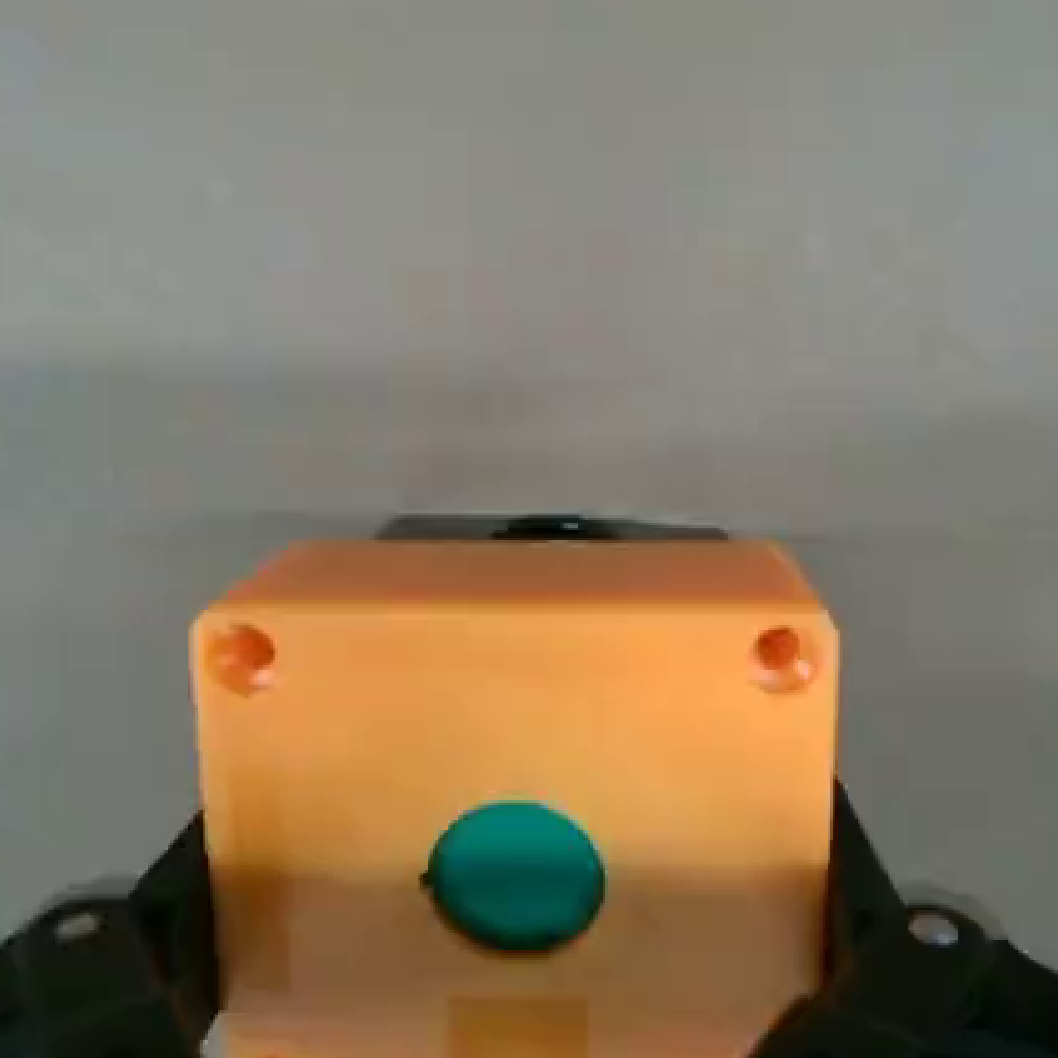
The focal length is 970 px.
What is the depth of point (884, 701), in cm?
19.9
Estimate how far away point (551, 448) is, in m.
0.191
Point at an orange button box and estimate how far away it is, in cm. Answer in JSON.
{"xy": [516, 746], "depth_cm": 11.6}
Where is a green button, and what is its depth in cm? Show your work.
Pixel: (516, 879)
Edge pixels: (423, 876), (606, 876)
Span in pixels = 606 − 423 = 183 px
True span ≈ 2.2 cm
Depth = focal length × true span ÷ span in pixels = 970 × 2.2 ÷ 183 = 11.7 cm
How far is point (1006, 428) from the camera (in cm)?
19.0
